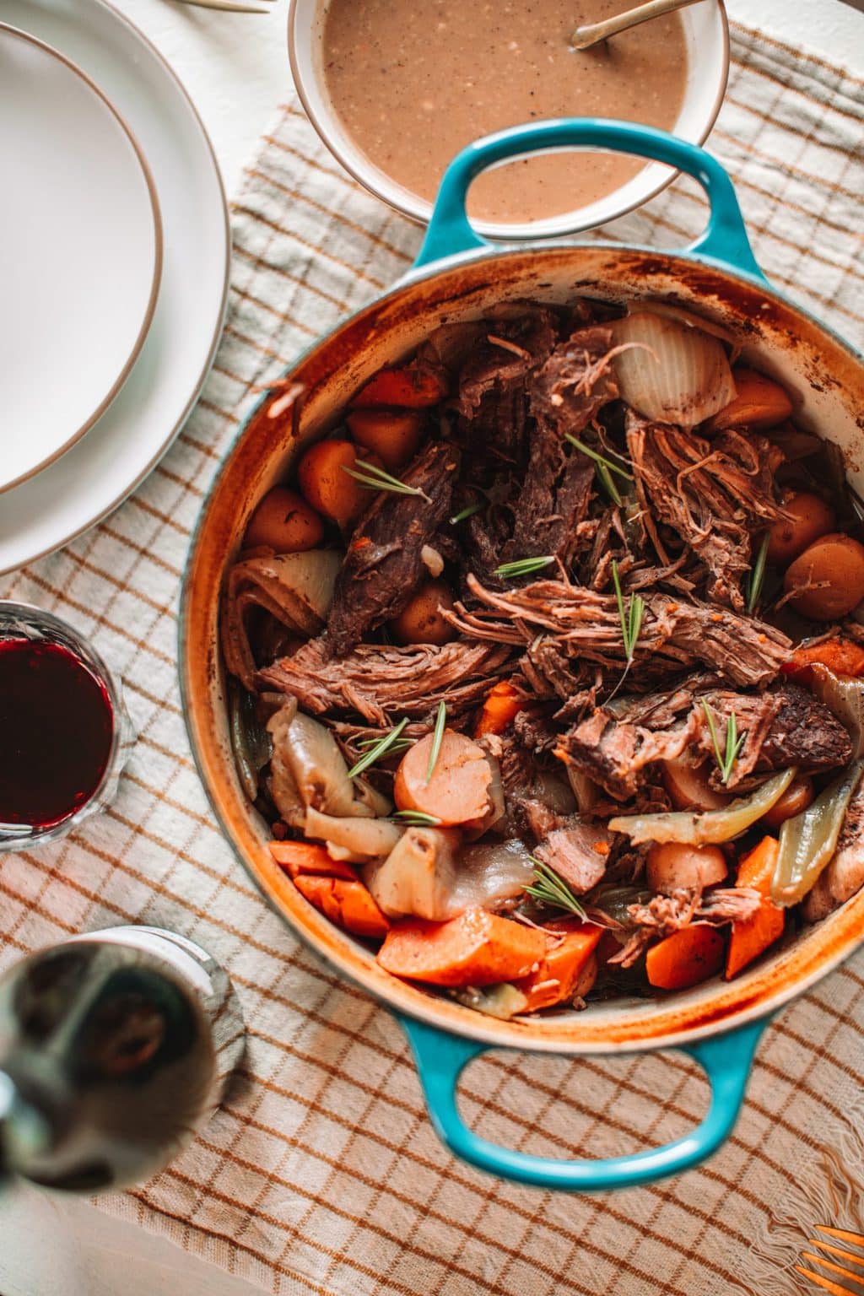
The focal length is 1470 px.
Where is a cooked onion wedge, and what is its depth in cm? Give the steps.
Location: (672, 369)
Edges: (610, 326), (724, 407)
Apparent size = √((724 - 610)² + (407 - 326)²) = 140 px
Physical size ≈ 5.0 cm
Distance = focal length · physical size / apparent size = 1470 · 5.0 / 140 = 52.5 cm
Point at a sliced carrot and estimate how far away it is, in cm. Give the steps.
Location: (462, 950)
Edges: (379, 952), (544, 947)
Apparent size = √((544 - 379)² + (952 - 947)²) = 165 px
Physical size ≈ 5.8 cm
Distance = focal length · physical size / apparent size = 1470 · 5.8 / 165 = 51.7 cm
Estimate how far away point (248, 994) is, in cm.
58.7
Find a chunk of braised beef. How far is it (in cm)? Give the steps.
Location: (389, 679)
Edges: (259, 682), (510, 669)
Apparent size = √((510 - 259)² + (682 - 669)²) = 251 px
Physical size ≈ 9.3 cm
Distance = focal length · physical size / apparent size = 1470 · 9.3 / 251 = 54.5 cm
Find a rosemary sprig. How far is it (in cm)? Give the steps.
Location: (629, 614)
Edges: (612, 558), (631, 664)
Apparent size = √((631 - 612)² + (664 - 558)²) = 108 px
Physical size ≈ 3.8 cm
Distance = focal length · physical size / apparent size = 1470 · 3.8 / 108 = 51.7 cm
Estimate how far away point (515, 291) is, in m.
0.529
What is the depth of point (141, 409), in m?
0.569
